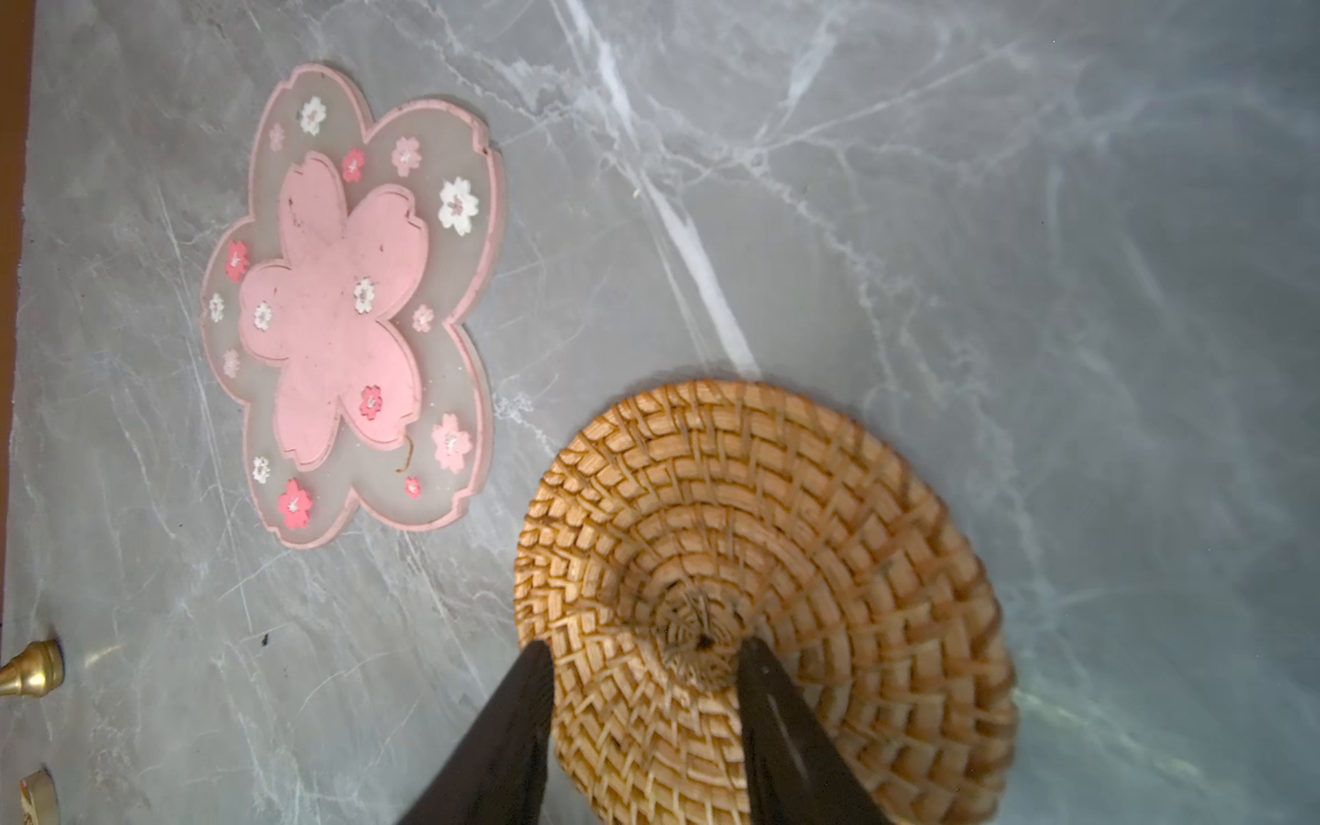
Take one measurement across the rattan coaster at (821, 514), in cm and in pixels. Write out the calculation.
Physical span ≈ 10.8 cm
Opposite edges: (514, 602), (999, 602)
Span in the image = 999 − 514 = 485 px
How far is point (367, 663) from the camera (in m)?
0.16
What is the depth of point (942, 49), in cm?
8.6
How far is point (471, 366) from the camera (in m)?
0.13
